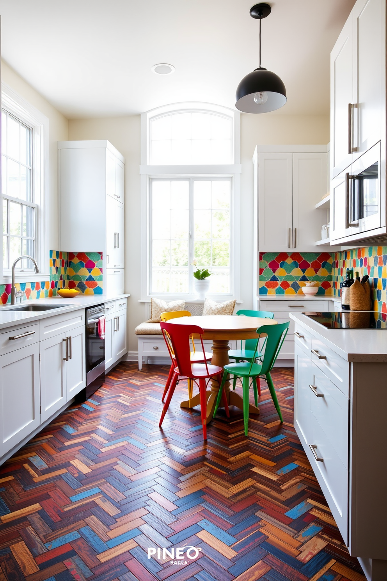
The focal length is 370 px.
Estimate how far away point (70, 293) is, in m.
4.16
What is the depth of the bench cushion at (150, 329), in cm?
437.9
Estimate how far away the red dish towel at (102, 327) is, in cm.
388.1
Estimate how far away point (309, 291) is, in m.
4.59
